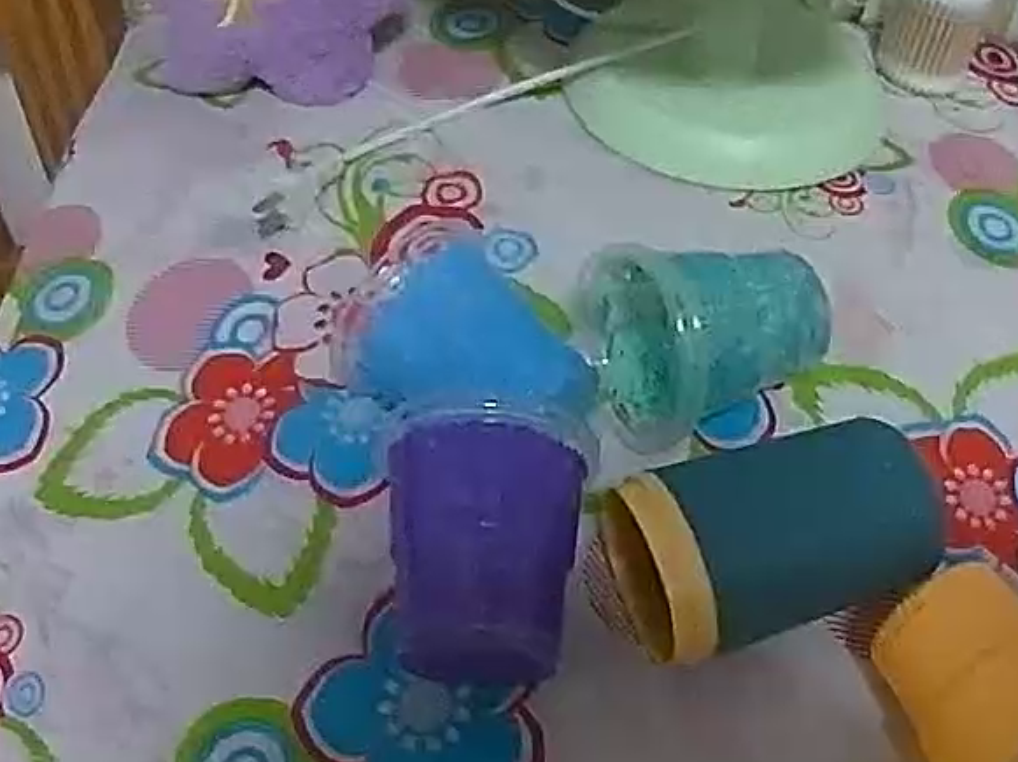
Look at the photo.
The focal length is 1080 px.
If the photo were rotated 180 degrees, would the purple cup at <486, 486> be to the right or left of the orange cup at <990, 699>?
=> Right.
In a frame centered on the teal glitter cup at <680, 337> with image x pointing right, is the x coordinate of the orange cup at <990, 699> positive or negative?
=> Positive.
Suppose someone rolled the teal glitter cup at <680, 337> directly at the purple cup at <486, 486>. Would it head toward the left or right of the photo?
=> Left.
